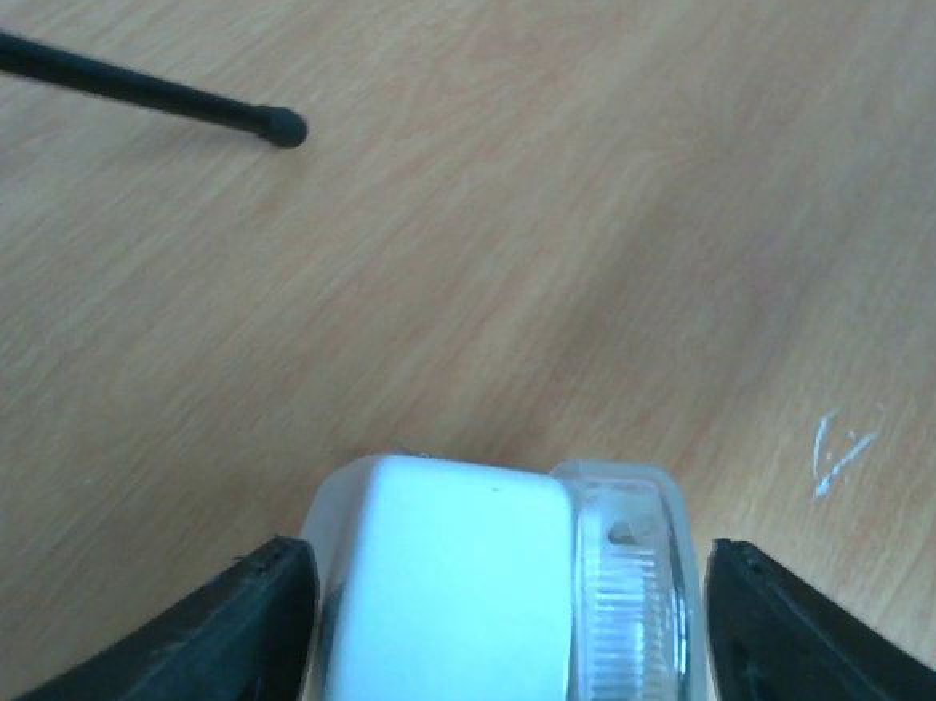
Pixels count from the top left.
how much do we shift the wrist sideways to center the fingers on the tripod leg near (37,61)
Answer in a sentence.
In the left-right direction, the tripod leg near (37,61) is displaced from the claw by 15.4 cm left.

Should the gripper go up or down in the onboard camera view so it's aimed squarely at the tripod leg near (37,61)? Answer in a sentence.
In the camera picture, the vertical way to aim at the tripod leg near (37,61) is up.

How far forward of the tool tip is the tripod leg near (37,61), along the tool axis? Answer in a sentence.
To be level with the tripod leg near (37,61), the gripper must still advance 14.7 cm.

